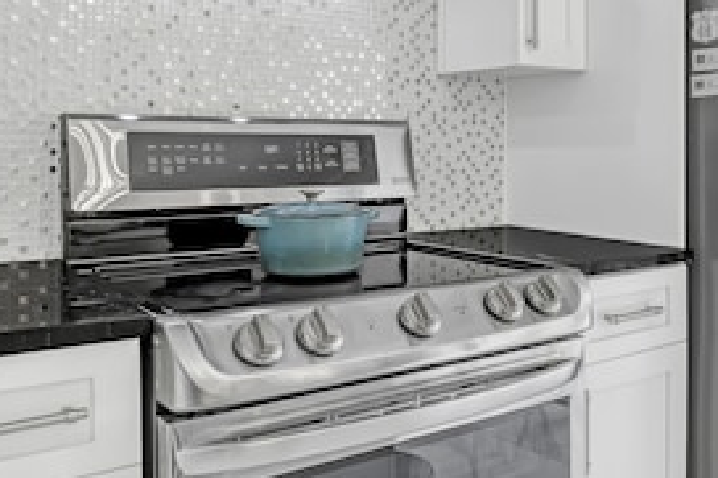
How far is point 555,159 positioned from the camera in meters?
2.51

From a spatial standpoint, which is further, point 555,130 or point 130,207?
point 555,130

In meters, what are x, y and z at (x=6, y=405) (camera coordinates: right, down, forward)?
(-0.49, 0.23, 1.35)

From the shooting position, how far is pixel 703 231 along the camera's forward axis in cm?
211

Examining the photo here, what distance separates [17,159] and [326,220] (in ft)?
2.24

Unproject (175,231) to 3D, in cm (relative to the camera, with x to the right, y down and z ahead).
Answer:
(-40, -3, 204)

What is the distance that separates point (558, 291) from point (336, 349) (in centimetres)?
55

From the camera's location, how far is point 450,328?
1.64 m

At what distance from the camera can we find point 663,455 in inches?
84.6

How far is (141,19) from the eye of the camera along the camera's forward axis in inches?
80.8

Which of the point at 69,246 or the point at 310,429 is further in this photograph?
the point at 69,246

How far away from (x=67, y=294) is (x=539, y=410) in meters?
0.93

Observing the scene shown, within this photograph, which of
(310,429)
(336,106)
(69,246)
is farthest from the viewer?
(336,106)

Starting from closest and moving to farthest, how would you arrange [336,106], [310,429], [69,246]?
[310,429]
[69,246]
[336,106]

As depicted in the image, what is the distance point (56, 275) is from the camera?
184 cm

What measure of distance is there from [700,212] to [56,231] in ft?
4.92

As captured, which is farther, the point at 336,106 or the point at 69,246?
the point at 336,106

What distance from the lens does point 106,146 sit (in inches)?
78.2

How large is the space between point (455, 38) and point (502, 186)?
1.67 feet

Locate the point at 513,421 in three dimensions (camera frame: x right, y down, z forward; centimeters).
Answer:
(31, 36, 178)

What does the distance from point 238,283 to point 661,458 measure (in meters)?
1.13

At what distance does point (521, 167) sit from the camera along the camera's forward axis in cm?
264

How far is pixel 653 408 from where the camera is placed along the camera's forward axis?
6.95ft
